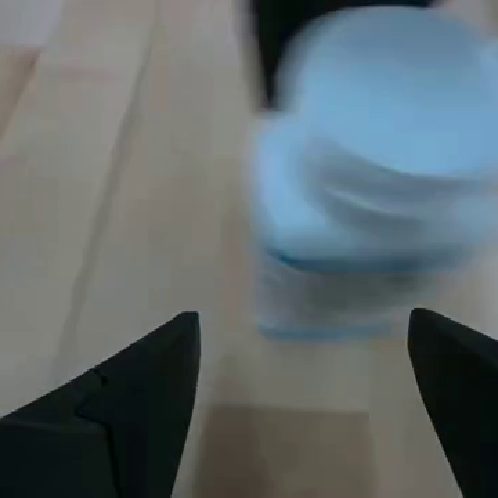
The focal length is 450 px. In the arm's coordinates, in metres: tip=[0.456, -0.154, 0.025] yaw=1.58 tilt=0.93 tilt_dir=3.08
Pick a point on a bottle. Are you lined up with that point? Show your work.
Bottle: pixel (392, 140)
Spot straight below the gripper: (304, 331)
Gap right in the picture ≈ 0.007 m
Gap up in the picture ≈ 0.013 m
Picture right, in the arm's axes = (cos(yaw), sin(yaw)) = (cos(1.58), sin(1.58)) = (-0.009, 1.000)
Picture up, in the arm's axes = (-sin(yaw), cos(yaw)) = (-1.000, -0.009)
Move = gap right * picture right + gap up * picture up = 0.007 * (-0.009, 1.000) + 0.013 * (-1.000, -0.009) = (-0.013, 0.007) m
Goal = tip + move = (0.456, -0.154) + (-0.013, 0.007) = (0.443, -0.147) m
Distance to move = sqrt((-0.013)^2 + 0.007^2) = 0.015 m
Lined up (within 0.02 m)? 0.015 < 0.02, so yes
